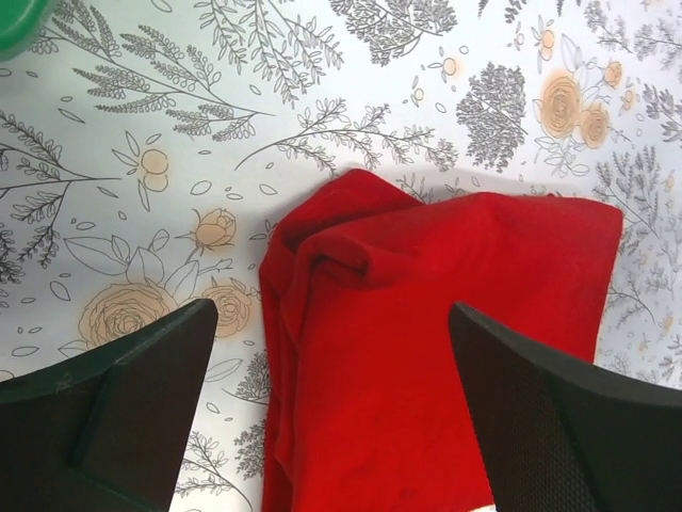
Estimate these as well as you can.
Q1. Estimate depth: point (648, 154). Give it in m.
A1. 0.330

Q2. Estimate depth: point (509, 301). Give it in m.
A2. 0.248

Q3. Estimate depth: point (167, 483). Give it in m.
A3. 0.111

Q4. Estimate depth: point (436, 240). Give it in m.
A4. 0.196

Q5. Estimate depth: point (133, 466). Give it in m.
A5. 0.091

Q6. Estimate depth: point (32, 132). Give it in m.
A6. 0.154

